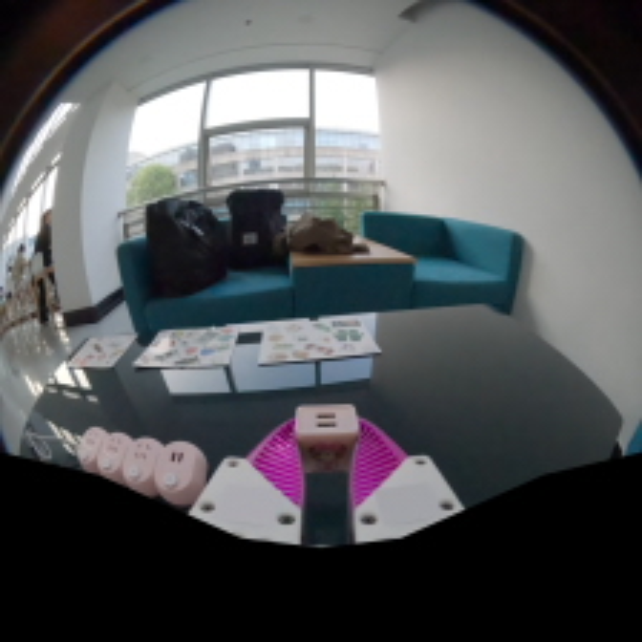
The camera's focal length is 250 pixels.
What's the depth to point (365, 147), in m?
2.499
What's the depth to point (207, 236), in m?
0.990
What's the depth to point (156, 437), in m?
0.243
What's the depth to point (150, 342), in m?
0.465
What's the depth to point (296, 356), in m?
0.422
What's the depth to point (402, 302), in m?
0.939
